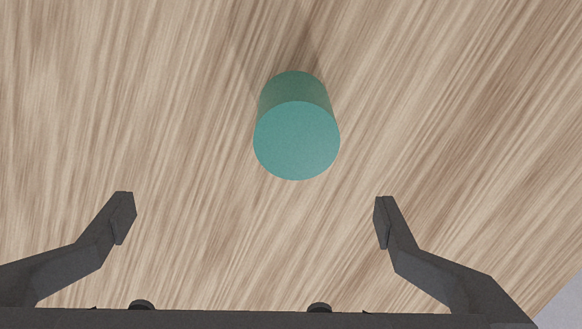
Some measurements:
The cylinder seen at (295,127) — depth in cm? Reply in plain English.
The distance between the lens and the cylinder seen at (295,127) is 18.6 cm.
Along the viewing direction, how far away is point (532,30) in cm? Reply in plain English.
The range from the camera to point (532,30) is 21.8 cm.
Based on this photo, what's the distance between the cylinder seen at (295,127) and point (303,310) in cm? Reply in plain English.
Straight-line distance, the cylinder seen at (295,127) to point (303,310): 17.6 cm.
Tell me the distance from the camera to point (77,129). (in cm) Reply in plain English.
The camera's distance to point (77,129) comes out to 23.9 cm.
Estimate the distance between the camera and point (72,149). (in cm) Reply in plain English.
The range from the camera to point (72,149) is 24.5 cm.
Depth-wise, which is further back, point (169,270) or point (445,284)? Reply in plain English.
Looking at point (169,270) and point (445,284), the one further back is point (169,270).
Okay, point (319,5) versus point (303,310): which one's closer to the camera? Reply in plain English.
Between point (319,5) and point (303,310), the one more in the foreground is point (319,5).
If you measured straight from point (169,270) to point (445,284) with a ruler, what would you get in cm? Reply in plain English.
The segment joining point (169,270) and point (445,284) has a length of 22.5 cm.
